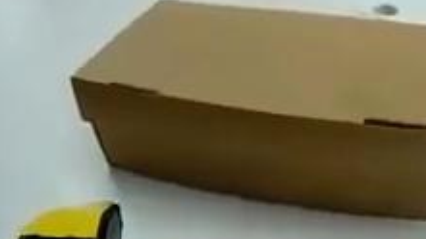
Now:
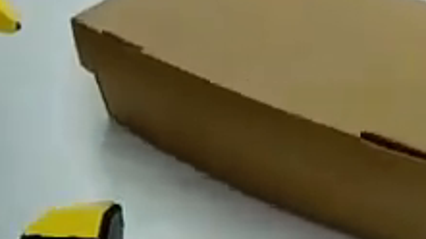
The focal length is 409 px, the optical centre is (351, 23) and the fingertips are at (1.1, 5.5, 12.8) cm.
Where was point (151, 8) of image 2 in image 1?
[136, 58]
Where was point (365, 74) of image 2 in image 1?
[340, 79]
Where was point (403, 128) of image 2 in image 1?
[385, 111]
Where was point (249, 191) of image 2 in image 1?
[244, 195]
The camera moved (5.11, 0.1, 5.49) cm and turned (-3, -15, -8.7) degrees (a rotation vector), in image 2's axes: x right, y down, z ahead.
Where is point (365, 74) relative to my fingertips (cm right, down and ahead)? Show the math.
Same point in image 1: (340, 79)
Lens distortion: small
Corrected for the turn = (340, 79) rotated by (3, 15, 8.7) degrees = (441, 64)
Shift in x = 441 - 365 = 76 px
Pixels from centre = 441 - 351 = 90 px
Depth = (focal length × move right - pixels from centre × move ahead) / shift = (409 × 5.11 - 90 × 5.49) / 76 = (2089.99 - 494.1) / 76 = 1595.89 / 76 = 21.0 cm
Right of the camera = (x - centre x) × depth / focal length = (365 - 351) × 21.0 / 409 = 0.7 cm
Down from the camera = (y - centre y) × depth / focal length = (74 - 23) × 21.0 / 409 = 2.6 cm
From the fingertips = (right, down, depth) - fingertips = (0.7, 2.6, 21.0) - (1.1, 5.5, 12.8) = (-0.4, -2.9, 8.2) cm
Is that point where the fingertips would close? no
